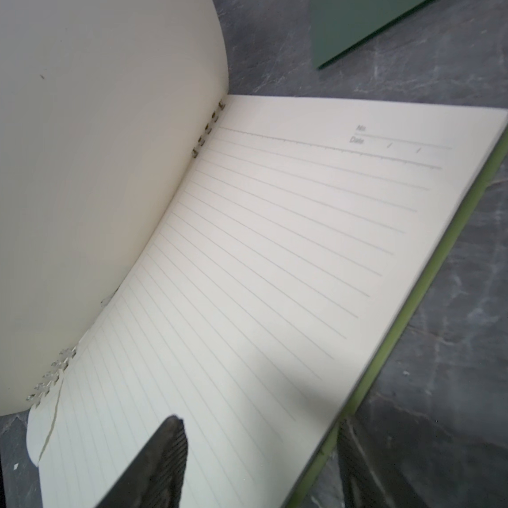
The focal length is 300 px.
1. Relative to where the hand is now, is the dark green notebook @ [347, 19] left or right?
Right.
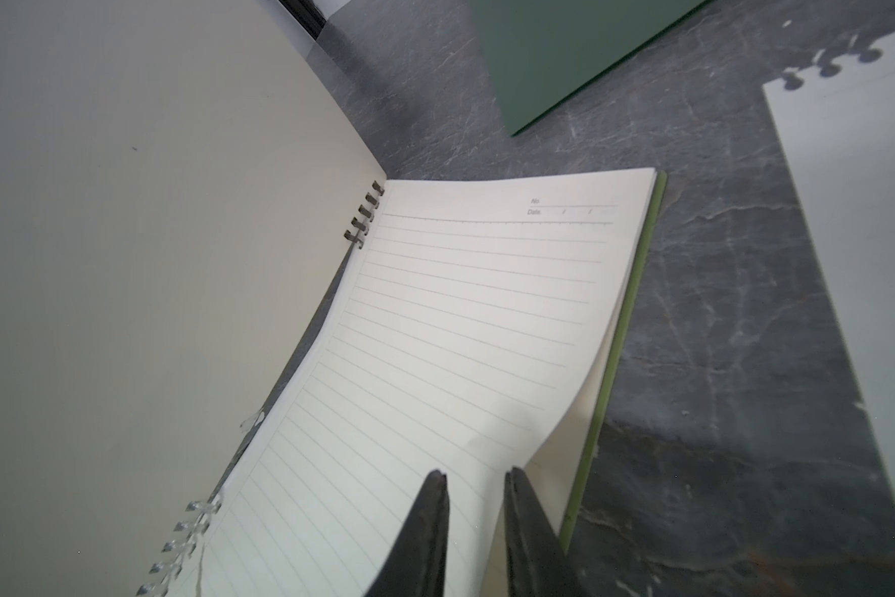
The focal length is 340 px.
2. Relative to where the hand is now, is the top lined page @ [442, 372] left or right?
Left.
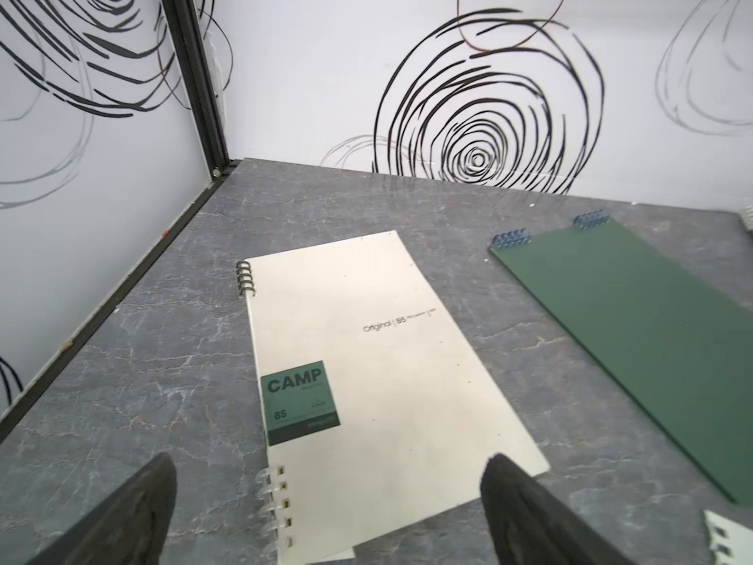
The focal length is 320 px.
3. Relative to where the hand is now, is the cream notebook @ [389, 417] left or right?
Right.
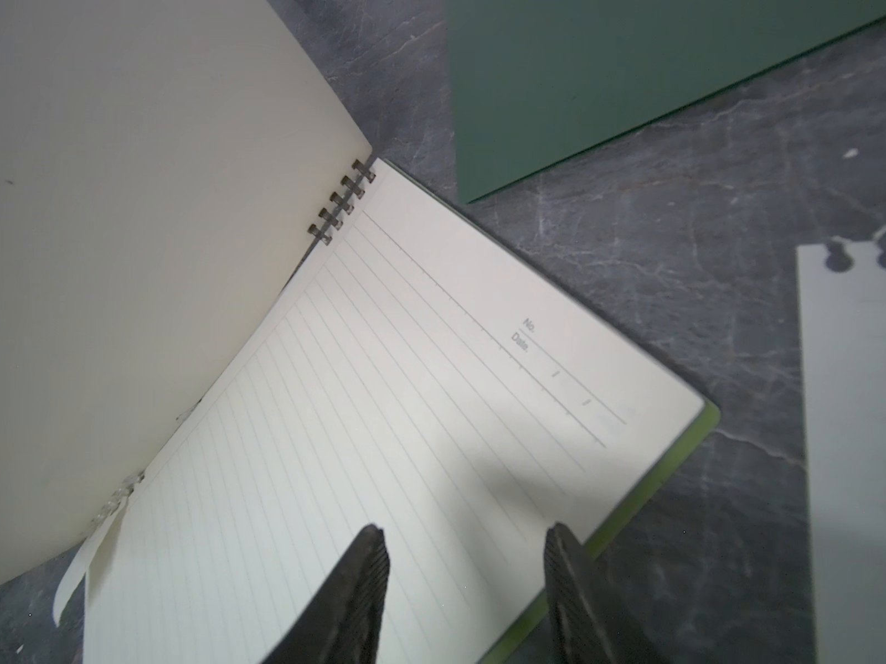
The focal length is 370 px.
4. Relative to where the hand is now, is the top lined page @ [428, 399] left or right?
Left.
